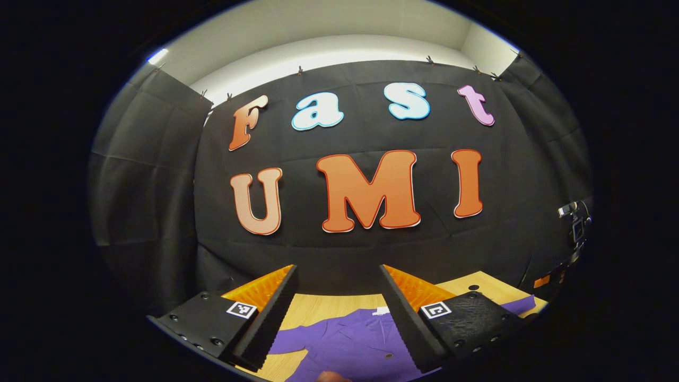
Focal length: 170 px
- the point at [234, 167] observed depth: 76.7 cm
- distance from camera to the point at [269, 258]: 72.9 cm
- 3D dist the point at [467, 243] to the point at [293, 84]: 129.1 cm
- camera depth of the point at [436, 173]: 59.6 cm
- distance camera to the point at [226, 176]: 77.4 cm
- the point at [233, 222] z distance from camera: 75.7 cm
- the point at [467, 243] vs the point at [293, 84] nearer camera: the point at [467, 243]
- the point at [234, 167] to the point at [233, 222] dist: 32.4 cm
